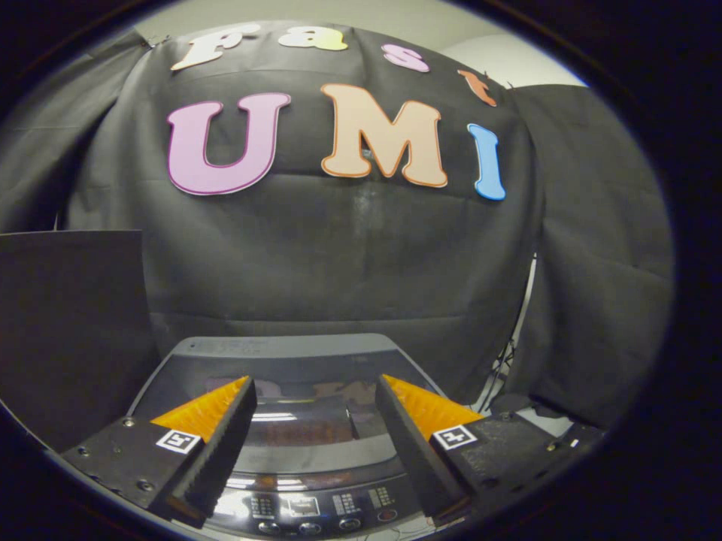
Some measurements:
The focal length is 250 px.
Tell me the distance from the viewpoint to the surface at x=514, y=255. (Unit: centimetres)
Approximately 69.2 cm
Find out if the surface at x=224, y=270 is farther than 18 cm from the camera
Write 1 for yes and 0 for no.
1
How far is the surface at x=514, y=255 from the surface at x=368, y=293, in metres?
Approximately 0.527 m
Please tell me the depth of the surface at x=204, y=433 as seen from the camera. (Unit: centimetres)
Approximately 6.3 cm
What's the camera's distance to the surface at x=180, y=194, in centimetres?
Approximately 35.4 cm
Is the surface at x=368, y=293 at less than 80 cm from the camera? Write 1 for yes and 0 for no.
1
